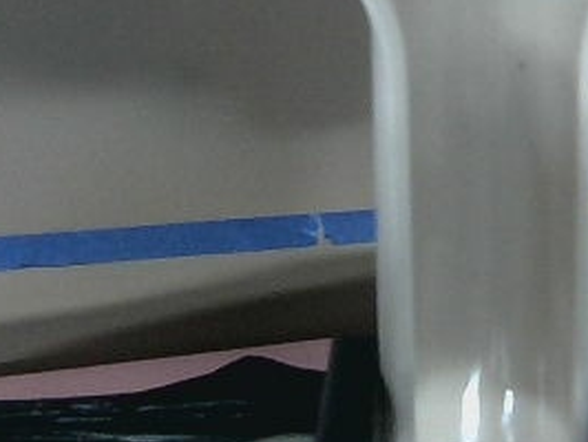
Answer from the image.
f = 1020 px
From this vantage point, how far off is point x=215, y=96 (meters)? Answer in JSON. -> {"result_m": 0.225}
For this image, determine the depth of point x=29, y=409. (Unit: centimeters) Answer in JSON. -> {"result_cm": 24.4}
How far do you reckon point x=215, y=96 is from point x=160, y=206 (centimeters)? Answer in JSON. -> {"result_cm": 3.0}
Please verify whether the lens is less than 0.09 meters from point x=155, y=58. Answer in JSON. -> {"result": false}
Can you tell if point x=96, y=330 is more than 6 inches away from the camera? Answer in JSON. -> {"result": true}
